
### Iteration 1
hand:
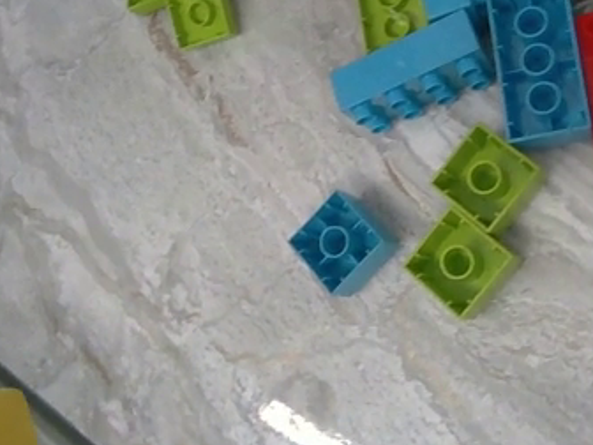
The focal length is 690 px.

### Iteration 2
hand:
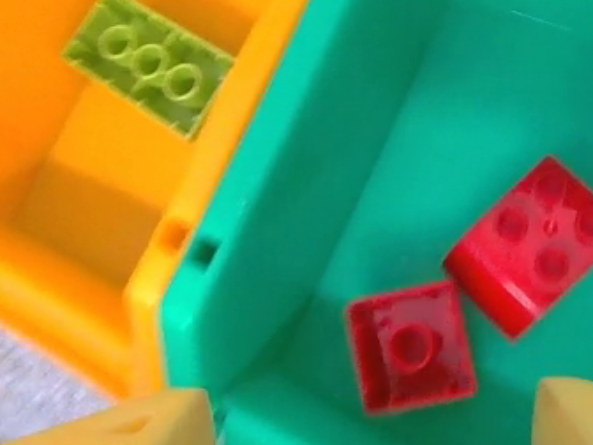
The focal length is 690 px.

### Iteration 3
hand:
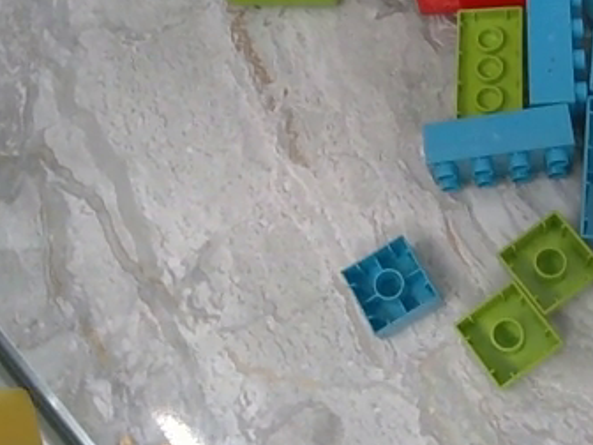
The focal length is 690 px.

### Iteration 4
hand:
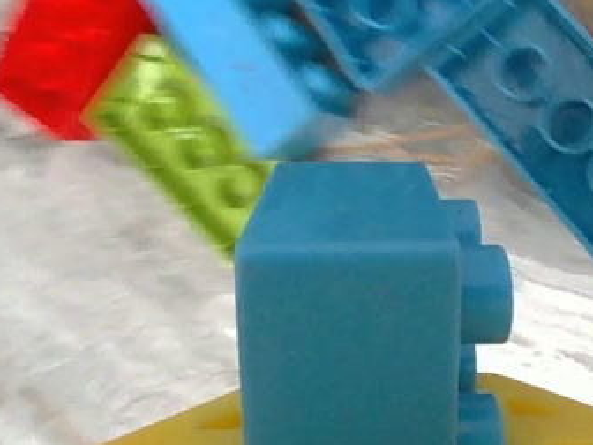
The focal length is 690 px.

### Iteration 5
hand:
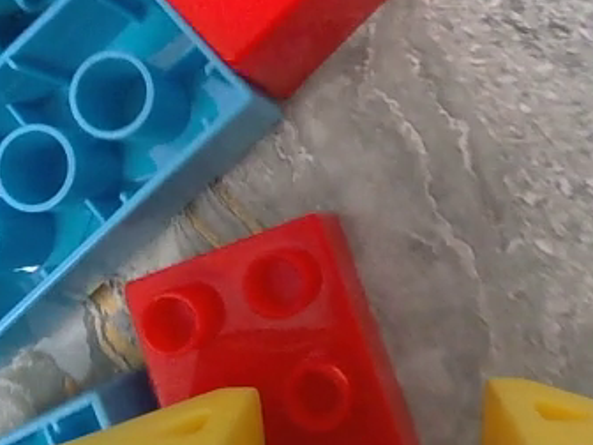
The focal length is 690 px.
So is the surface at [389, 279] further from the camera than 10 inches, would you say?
Nope
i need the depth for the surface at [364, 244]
4.6 inches
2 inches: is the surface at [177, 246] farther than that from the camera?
Yep
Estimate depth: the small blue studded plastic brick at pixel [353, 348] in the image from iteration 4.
2.3 inches
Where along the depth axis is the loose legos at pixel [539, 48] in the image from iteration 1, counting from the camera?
10.1 inches
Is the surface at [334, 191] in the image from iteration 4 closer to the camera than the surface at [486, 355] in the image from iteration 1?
Yep
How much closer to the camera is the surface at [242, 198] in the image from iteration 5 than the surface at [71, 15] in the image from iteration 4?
2.8 inches
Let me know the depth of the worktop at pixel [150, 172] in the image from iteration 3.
14.9 inches
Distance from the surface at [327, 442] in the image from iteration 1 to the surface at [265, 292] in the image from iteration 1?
2.8 inches
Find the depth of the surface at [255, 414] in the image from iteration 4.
2.4 inches
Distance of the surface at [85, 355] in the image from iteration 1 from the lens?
14.9 inches
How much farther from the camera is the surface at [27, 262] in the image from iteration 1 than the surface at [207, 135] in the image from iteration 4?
8.5 inches
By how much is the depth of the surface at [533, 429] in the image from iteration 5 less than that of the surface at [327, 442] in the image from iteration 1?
9.1 inches
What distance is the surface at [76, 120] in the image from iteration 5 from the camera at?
4.4 inches
